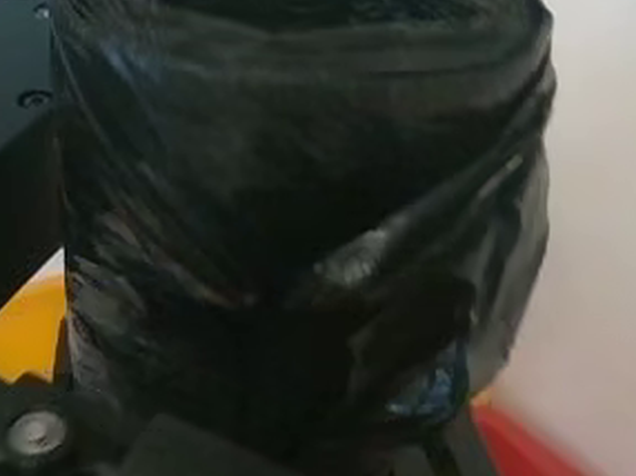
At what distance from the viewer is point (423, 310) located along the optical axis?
0.327 ft

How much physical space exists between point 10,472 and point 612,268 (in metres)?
0.35

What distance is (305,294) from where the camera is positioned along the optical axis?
3.72 inches

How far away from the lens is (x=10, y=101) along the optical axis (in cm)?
11.5

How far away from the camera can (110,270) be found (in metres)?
0.10

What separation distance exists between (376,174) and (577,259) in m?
0.34

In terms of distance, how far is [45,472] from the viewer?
0.267 feet

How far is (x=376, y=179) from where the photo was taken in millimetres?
88

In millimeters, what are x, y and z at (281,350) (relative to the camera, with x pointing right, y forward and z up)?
(-4, 99, -12)

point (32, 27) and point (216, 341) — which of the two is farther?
point (32, 27)

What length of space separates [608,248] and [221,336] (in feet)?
1.08

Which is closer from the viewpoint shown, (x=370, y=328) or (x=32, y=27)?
(x=370, y=328)

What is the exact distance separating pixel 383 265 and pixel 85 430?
3.5 centimetres

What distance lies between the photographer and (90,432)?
8.4cm

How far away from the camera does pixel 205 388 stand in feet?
0.34

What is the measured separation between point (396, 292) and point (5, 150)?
5.3 centimetres

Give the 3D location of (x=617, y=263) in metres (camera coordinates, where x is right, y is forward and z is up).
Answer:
(0.125, 0.398, -0.010)

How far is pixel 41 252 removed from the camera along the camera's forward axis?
123mm

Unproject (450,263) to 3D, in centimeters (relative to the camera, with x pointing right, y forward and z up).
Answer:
(1.4, 9.7, -0.3)
